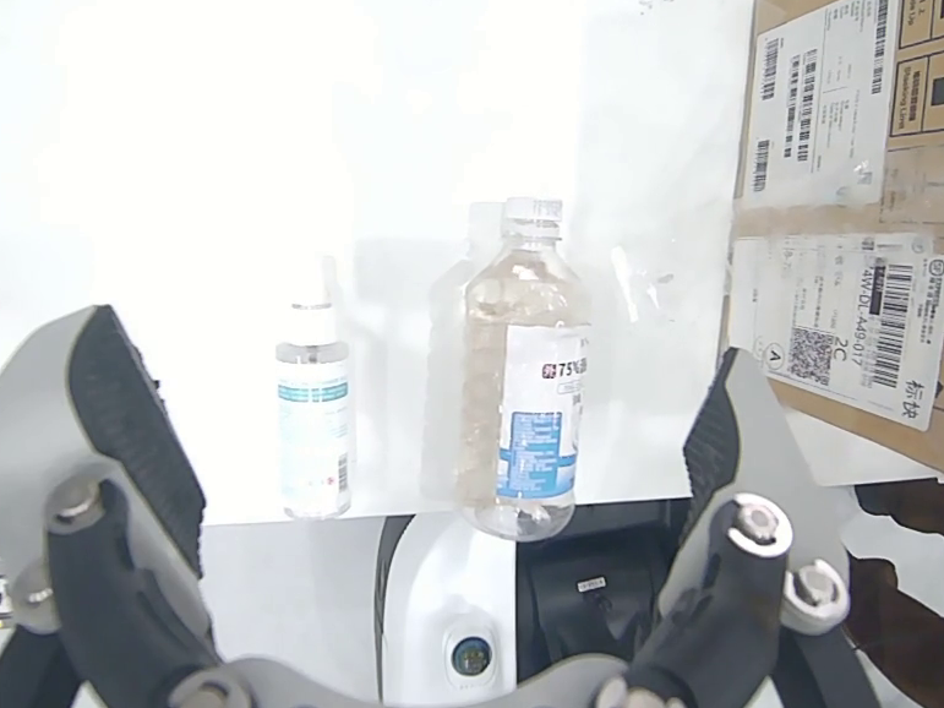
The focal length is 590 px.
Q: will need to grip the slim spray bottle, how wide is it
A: 3.8 cm.
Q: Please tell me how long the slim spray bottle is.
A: 11.6 cm.
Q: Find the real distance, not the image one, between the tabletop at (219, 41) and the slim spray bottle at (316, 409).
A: 19.6 cm.
